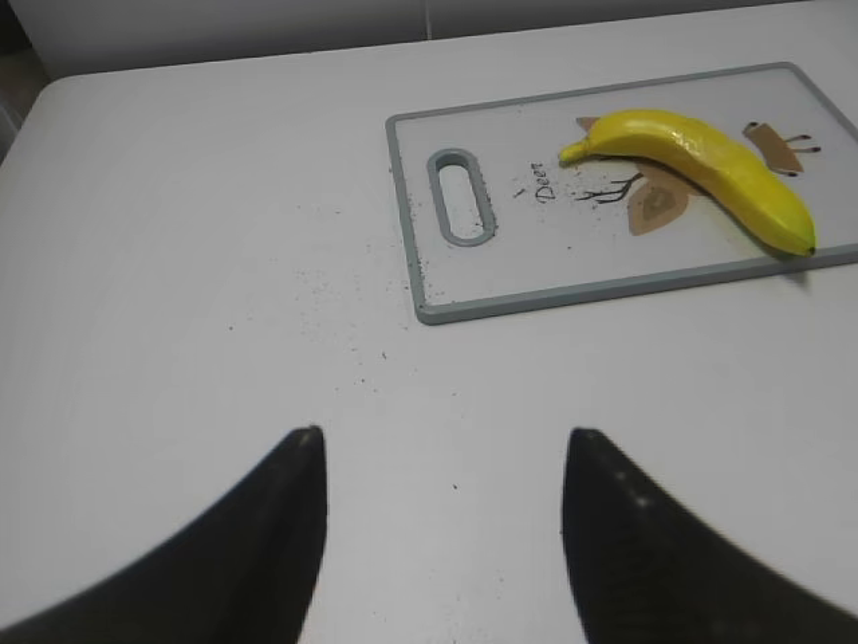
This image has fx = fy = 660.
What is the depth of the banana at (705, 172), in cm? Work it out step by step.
Actual size ≈ 16.1 cm
Opposite edges: (591, 128), (809, 212)
Apparent size = sqrt((809 - 591)^2 + (212 - 128)^2) = 234 px
Depth = focal length * actual size / apparent size = 660 * 16.1 / 234 = 45.4 cm
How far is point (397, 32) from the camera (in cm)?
68.8
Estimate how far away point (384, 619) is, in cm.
31.5
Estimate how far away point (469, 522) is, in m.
0.342
